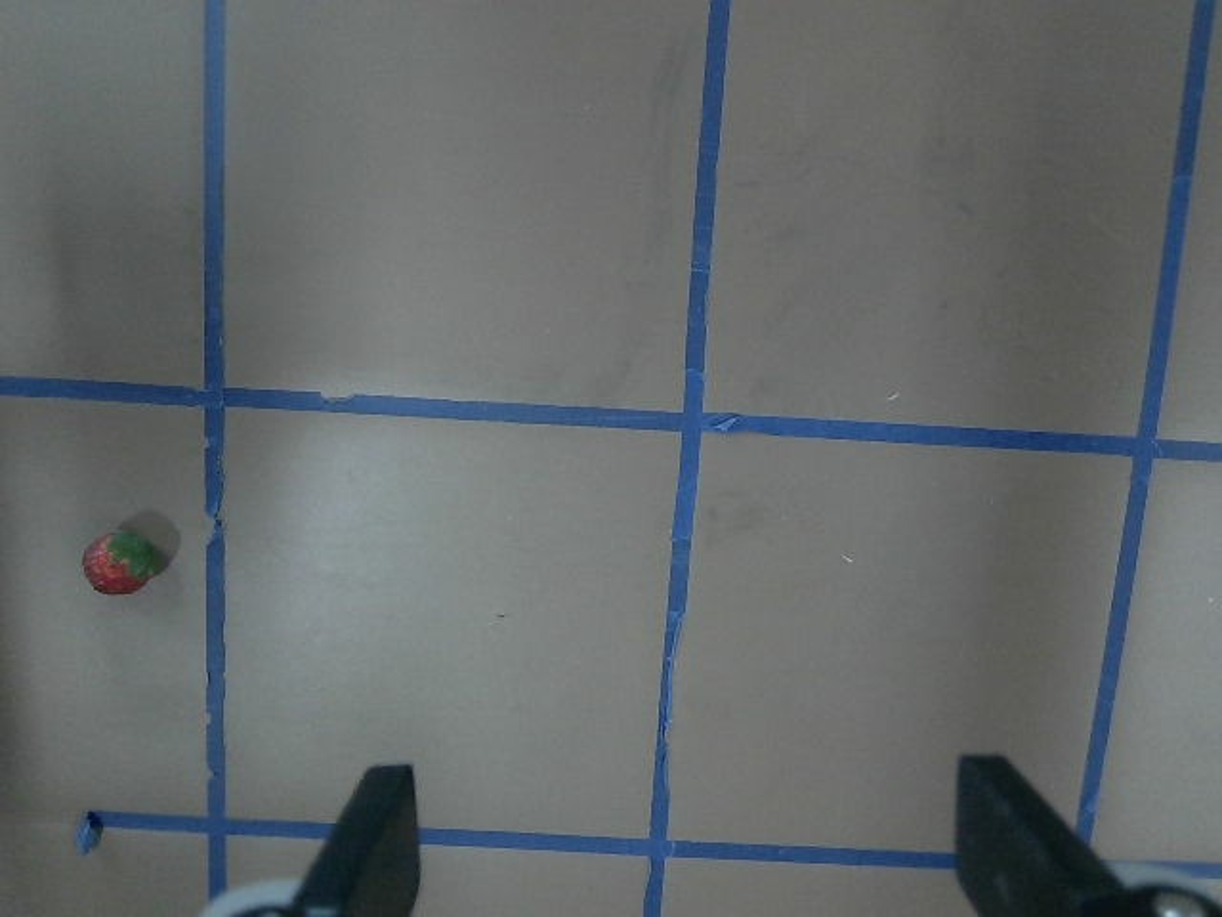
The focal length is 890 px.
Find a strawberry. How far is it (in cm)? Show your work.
Position in the image: (121, 562)
Endpoints: (96, 539), (142, 585)
Apparent span = sqrt((142 - 96)^2 + (585 - 539)^2) = 65 px
True span: about 3.1 cm
Distance from the camera = focal length * true span / apparent span = 890 * 3.1 / 65 = 42.4 cm
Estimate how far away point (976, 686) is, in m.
0.48
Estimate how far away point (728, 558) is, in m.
0.47
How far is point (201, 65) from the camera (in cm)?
42.5
